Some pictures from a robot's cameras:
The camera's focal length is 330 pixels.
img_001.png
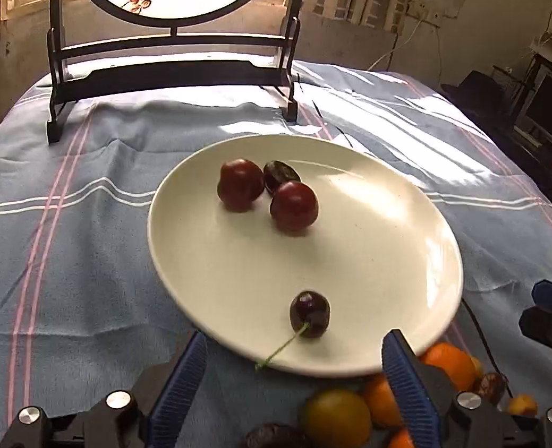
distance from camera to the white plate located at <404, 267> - 26.8 centimetres.
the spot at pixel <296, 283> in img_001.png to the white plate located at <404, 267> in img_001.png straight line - 10.0 centimetres.
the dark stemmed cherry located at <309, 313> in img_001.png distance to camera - 19.7 centimetres.
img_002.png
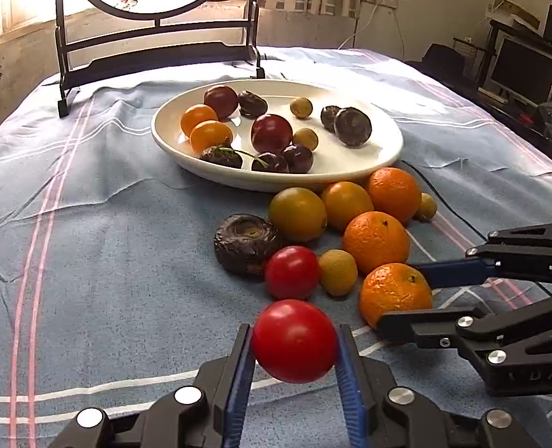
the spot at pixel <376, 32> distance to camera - 127.3 centimetres.
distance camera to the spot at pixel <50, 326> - 15.9 centimetres.
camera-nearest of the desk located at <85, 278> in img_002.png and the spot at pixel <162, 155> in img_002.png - The desk located at <85, 278> in img_002.png.
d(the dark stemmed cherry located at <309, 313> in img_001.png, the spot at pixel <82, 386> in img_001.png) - 15.5 centimetres.
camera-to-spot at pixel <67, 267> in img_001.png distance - 21.9 centimetres.
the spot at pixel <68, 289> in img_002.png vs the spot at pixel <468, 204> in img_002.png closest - The spot at pixel <68, 289> in img_002.png.
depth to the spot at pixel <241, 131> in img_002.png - 35.4 centimetres.
